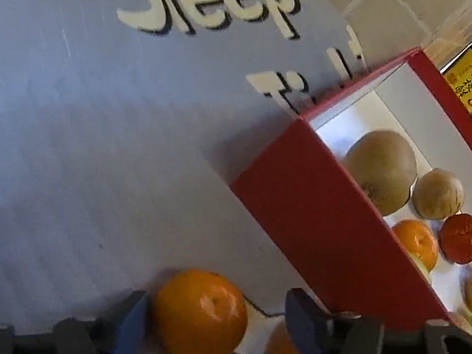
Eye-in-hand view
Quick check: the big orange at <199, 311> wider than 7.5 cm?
No.
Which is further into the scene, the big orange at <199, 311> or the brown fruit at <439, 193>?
The brown fruit.
